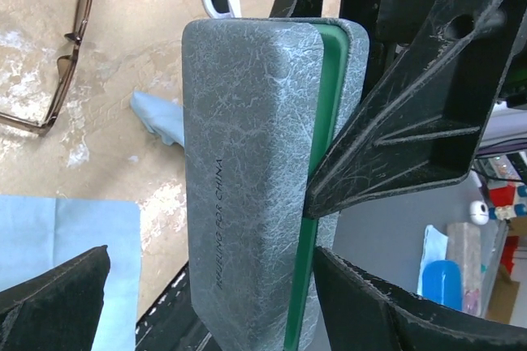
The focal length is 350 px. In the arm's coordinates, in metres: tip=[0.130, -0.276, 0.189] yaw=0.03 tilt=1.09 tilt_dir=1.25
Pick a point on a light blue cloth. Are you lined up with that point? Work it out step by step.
Light blue cloth: at (22, 234)
Spot straight below the gripper: (102, 251)
Error right in the image: about -0.061 m
Error up in the image: about 0.013 m
Image right, in the arm's axes = (cos(yaw), sin(yaw)) = (cos(0.03), sin(0.03)) = (1.000, 0.030)
Image up, in the arm's axes = (-sin(yaw), cos(yaw)) = (-0.030, 1.000)
Move = error right * image right + error up * image up = -0.061 * (1.000, 0.030) + 0.013 * (-0.030, 1.000) = (-0.061, 0.011) m
New position = tip + move = (0.130, -0.276) + (-0.061, 0.011) = (0.069, -0.265) m
Distance to move = sqrt((-0.061)^2 + 0.011^2) = 0.062 m
Lined up (within 0.02 m)? 0.062 >= 0.02, so no
